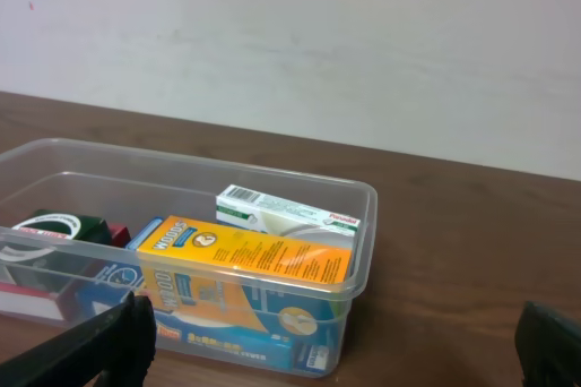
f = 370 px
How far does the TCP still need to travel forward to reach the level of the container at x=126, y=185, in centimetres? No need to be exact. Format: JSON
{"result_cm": 24}
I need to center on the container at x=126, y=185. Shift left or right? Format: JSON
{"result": "left"}
